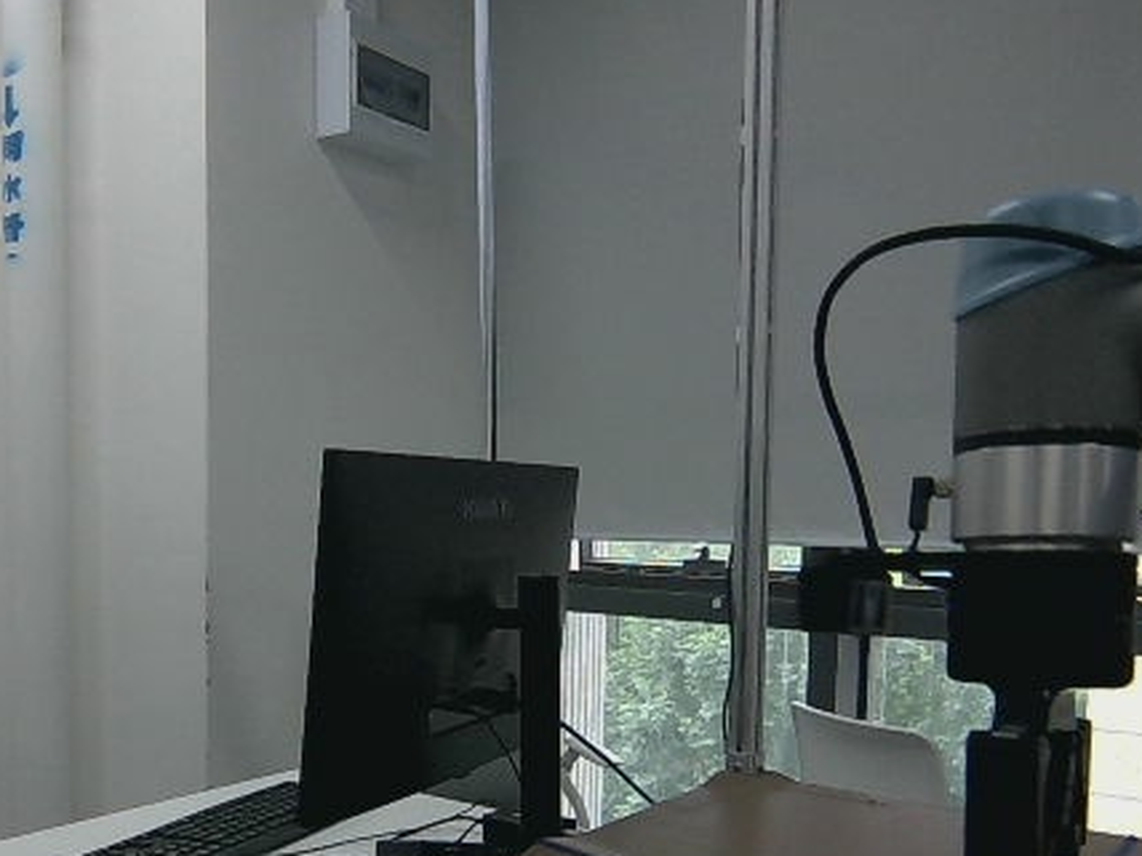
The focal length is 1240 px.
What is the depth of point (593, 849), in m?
1.082
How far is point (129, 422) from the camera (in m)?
2.483
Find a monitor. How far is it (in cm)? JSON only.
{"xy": [433, 670], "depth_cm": 118.2}
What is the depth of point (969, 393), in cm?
53.2
